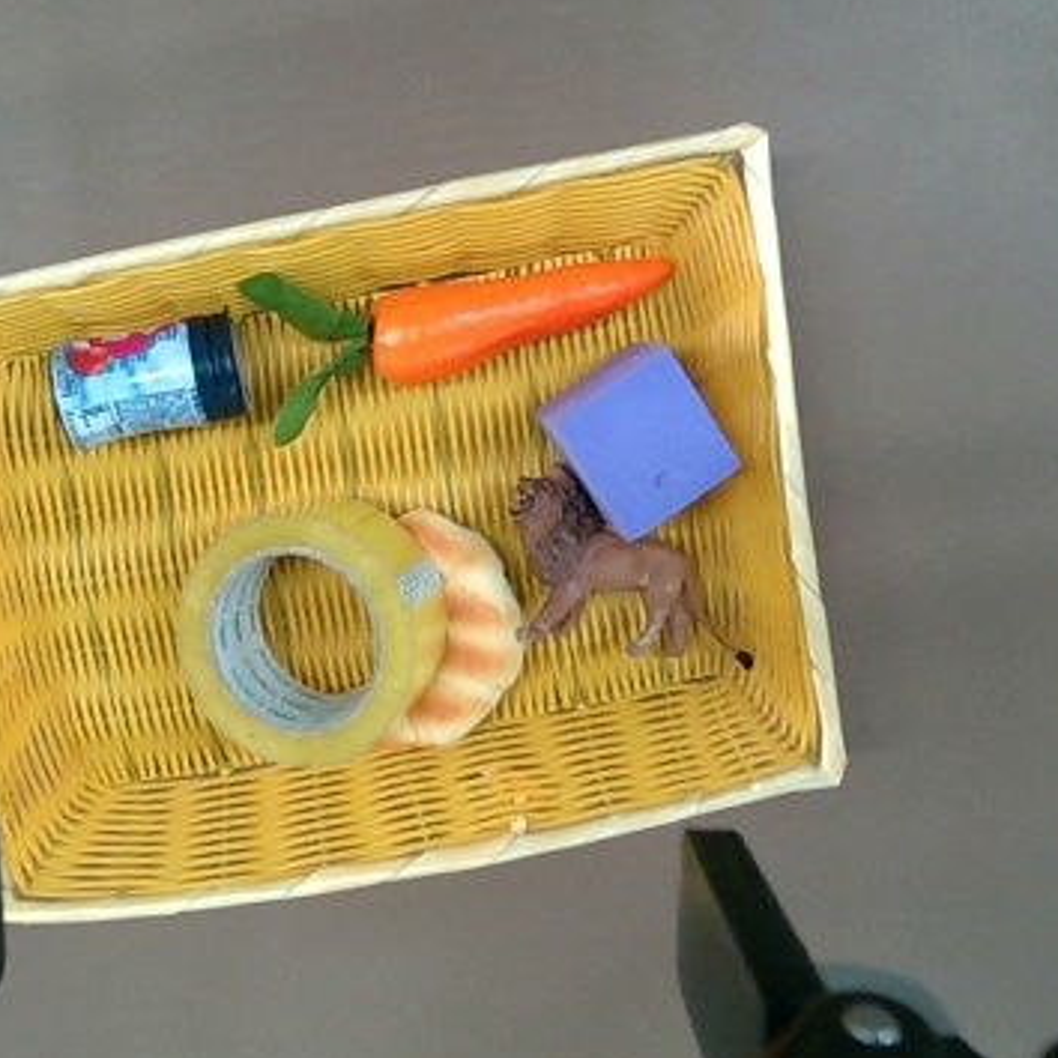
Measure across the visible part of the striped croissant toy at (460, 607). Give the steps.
Physical span ≈ 9.8 cm
Edge pixels: (450, 741), (467, 530)
Apparent span = √((467 - 450)² + (741 - 530)²) = 212 px
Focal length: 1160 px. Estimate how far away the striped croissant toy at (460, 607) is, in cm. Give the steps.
Distance from the camera = focal length × physical span / apparent span = 1160 × 9.8 / 212 = 53.6 cm
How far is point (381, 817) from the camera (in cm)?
53.6
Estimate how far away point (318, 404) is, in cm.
54.3
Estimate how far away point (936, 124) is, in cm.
53.4
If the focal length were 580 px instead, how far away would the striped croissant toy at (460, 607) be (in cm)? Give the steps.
Distance from the camera = focal length × physical span / apparent span = 580 × 9.8 / 212 = 26.8 cm
